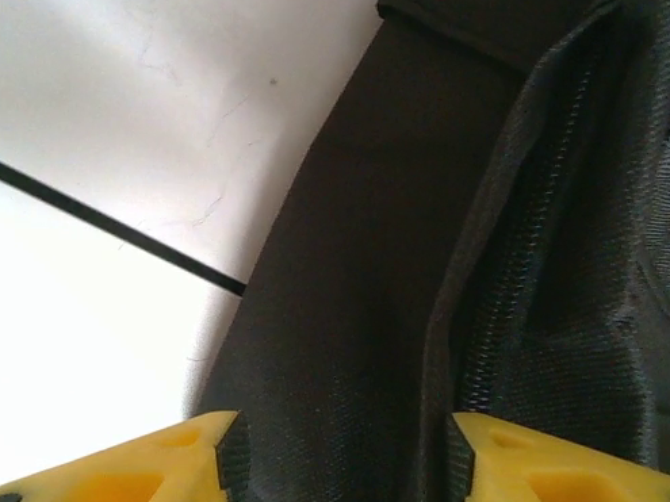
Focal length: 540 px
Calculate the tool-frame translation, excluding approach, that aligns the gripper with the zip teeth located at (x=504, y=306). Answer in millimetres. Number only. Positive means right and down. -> (+28, -21)
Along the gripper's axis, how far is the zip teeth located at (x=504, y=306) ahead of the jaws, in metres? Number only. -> 0.010
